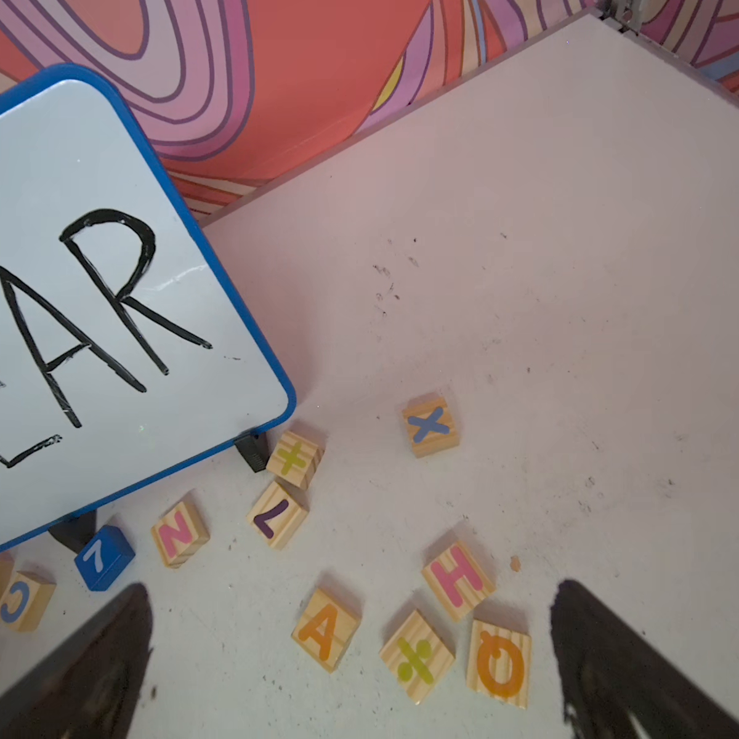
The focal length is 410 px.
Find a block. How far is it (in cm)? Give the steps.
Position in the image: (419, 658)
Edges: (394, 675), (440, 638)
Apparent size = √((440 - 394)² + (675 - 638)²) = 59 px
Physical size ≈ 3.1 cm
Distance from the camera = focal length · physical size / apparent size = 410 · 3.1 / 59 = 21.5 cm
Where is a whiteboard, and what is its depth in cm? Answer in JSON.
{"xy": [28, 352], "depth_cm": 25.2}
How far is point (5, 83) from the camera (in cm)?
34.5
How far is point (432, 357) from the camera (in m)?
0.321
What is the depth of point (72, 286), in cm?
23.8
